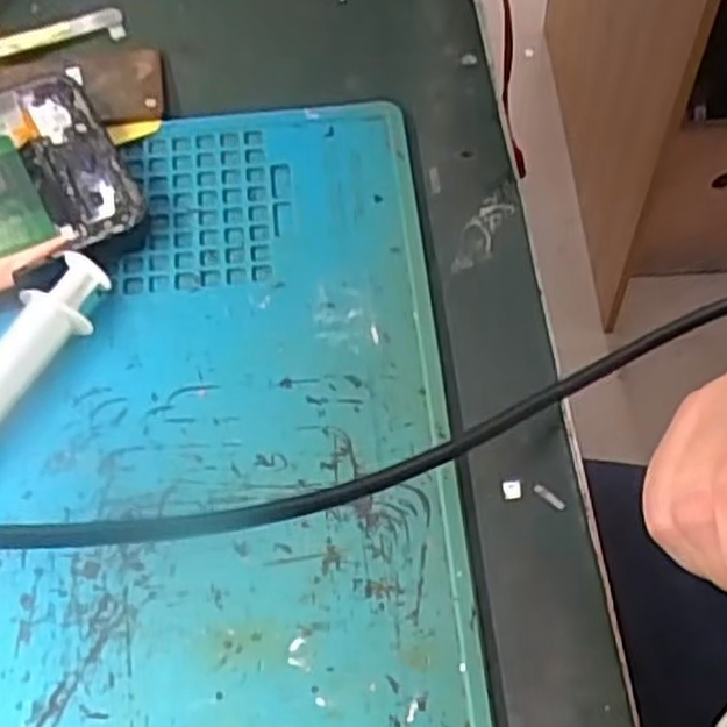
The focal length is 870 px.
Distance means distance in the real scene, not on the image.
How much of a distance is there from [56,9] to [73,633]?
23.8 centimetres

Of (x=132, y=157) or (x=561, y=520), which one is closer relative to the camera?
(x=561, y=520)

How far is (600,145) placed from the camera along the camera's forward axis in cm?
122.9

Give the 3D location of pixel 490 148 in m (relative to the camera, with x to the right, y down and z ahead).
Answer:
(0.043, -0.068, 0.311)

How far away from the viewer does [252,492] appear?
24.6 cm

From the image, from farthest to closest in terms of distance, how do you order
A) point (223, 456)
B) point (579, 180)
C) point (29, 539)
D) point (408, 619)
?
point (579, 180) > point (223, 456) > point (408, 619) > point (29, 539)

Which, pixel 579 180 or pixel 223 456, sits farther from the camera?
pixel 579 180

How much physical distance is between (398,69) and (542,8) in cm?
131.6

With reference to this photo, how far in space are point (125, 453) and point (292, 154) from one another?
0.119m

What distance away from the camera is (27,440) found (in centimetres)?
25.9

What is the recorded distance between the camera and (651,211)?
1.097 m

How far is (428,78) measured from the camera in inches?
13.02

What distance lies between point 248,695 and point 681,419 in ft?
0.453

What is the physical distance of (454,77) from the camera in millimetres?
330

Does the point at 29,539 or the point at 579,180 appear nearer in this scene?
the point at 29,539

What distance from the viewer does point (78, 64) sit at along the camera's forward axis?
342 millimetres

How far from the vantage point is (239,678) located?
21.7 cm

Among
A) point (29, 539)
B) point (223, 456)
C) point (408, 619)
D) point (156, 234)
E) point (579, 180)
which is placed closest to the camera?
point (29, 539)

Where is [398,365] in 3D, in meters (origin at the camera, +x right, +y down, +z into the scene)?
(0.011, 0.003, 0.266)

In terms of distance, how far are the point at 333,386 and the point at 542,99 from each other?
1.392 m

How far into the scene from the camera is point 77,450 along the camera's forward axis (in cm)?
25.7

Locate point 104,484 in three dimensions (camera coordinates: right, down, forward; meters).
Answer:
(-0.072, 0.036, 0.250)

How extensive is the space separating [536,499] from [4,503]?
14.9 centimetres
